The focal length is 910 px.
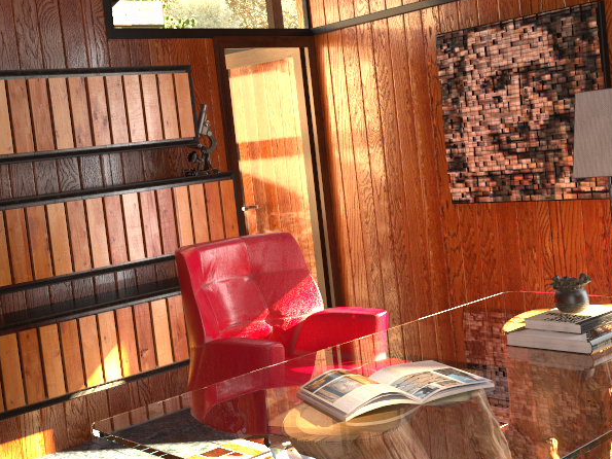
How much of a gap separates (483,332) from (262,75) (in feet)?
10.0

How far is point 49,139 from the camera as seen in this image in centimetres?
390

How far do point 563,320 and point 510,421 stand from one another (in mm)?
722

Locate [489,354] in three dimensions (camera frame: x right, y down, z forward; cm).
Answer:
(53, 36, 267)

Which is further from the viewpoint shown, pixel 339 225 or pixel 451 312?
pixel 339 225

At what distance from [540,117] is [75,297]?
2.35 meters

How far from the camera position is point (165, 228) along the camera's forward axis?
4.30 meters

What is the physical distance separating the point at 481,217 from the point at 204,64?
5.47ft

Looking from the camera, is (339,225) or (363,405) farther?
(339,225)

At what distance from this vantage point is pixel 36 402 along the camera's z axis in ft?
12.8

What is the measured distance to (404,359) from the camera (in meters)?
2.71

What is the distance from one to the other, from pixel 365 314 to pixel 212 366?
0.60m

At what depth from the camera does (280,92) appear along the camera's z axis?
5537mm

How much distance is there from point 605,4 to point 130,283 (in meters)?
2.58

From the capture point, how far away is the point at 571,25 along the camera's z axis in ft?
13.4

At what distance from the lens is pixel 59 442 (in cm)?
427

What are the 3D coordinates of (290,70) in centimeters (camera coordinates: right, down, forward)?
(-9, -96, 546)

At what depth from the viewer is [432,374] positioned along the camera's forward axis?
2.43 m

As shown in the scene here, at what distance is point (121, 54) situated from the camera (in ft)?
14.8

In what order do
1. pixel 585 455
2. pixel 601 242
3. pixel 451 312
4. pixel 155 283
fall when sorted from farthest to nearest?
pixel 155 283
pixel 601 242
pixel 451 312
pixel 585 455

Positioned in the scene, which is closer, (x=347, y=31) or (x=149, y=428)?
(x=149, y=428)

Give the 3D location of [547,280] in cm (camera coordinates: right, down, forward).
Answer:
(117, 24, 445)

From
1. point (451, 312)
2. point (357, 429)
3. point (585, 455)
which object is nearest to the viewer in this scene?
point (357, 429)
